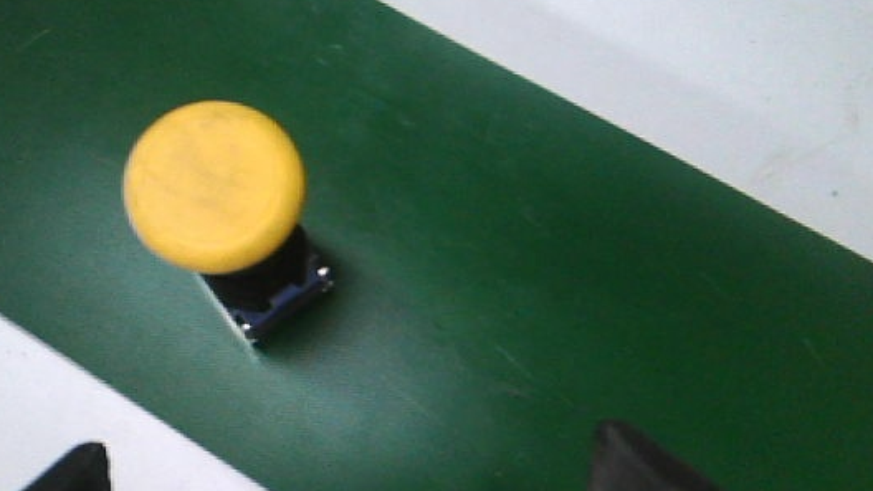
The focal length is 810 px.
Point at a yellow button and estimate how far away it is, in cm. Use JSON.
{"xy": [214, 176], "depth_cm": 15.2}
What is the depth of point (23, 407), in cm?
29.6
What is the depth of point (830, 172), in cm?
32.0
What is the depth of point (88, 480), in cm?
10.1
